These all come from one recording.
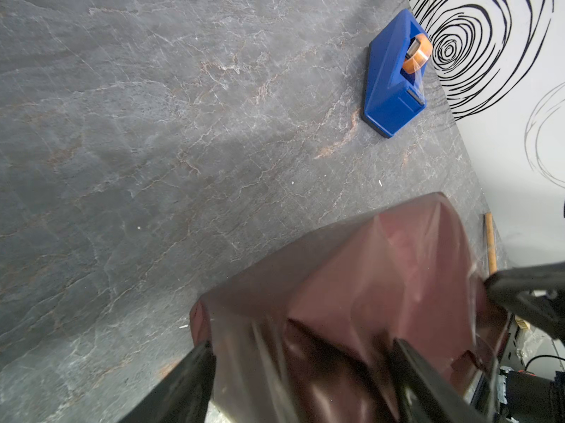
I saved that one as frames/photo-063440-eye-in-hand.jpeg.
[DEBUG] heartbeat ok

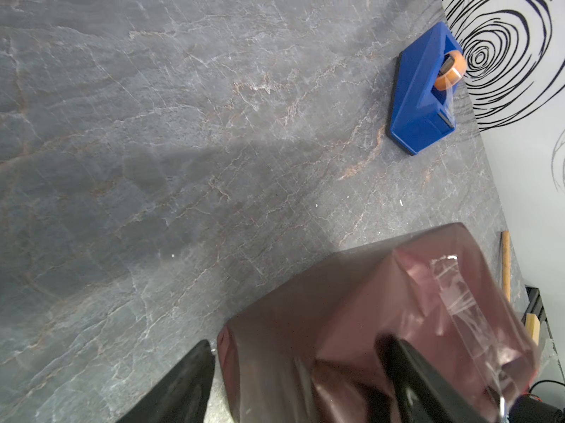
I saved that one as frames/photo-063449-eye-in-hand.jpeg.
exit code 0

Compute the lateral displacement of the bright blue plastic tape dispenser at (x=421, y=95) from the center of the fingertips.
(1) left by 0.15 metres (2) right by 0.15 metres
2

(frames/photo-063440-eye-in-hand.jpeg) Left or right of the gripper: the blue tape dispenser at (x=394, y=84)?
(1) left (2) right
2

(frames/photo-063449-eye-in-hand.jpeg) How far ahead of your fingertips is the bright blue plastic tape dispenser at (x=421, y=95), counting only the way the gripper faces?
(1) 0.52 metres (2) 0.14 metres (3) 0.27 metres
3

